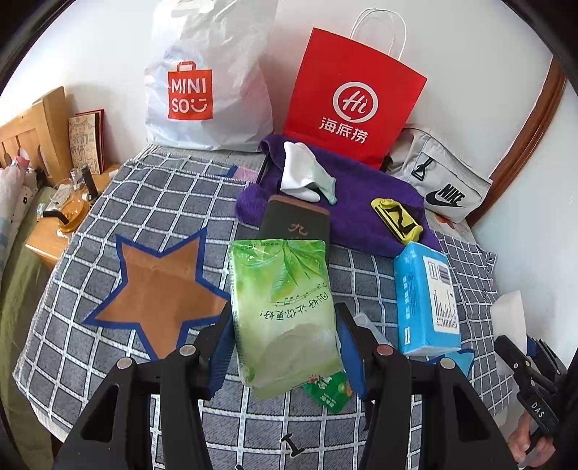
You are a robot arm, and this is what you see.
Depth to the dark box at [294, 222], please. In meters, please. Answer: 0.245 meters
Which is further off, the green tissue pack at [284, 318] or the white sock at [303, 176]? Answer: the white sock
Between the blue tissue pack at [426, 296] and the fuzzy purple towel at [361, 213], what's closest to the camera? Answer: the blue tissue pack
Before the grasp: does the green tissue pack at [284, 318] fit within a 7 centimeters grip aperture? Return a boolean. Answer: true
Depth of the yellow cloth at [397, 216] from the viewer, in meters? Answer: 0.379 meters
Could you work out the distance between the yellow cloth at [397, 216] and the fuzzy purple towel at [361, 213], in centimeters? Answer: 7.5 centimeters
